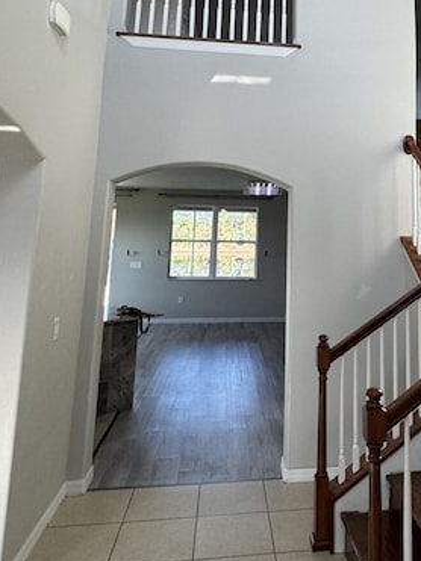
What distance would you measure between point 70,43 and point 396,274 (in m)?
2.76

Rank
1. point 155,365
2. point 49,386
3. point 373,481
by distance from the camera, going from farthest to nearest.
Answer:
point 155,365, point 49,386, point 373,481

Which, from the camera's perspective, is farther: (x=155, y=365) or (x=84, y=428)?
(x=155, y=365)

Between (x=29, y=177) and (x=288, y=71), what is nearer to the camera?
(x=29, y=177)

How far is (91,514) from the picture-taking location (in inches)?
153

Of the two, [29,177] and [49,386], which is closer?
[29,177]

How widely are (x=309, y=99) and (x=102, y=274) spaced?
1994 millimetres

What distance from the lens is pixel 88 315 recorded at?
4.10 metres

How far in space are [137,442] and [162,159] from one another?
2.45 metres

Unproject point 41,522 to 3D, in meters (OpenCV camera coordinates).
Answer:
(-0.88, 1.27, 3.71)

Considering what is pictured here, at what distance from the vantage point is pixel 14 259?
3000 millimetres

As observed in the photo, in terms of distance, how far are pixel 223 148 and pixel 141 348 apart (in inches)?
236

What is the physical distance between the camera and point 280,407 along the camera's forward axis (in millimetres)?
6061

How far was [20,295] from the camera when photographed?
9.85 feet

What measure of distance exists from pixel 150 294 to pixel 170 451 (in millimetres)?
6875

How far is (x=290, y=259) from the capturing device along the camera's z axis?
13.5 feet

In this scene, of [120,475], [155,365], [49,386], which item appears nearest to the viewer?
[49,386]

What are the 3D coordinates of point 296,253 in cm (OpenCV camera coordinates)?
(65, -23, 407)

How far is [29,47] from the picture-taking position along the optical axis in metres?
2.63

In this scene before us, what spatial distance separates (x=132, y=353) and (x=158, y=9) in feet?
11.5

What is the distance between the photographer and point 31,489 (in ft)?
11.3

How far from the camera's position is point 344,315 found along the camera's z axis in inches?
161

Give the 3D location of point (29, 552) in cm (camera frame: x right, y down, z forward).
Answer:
(-88, 133, 350)
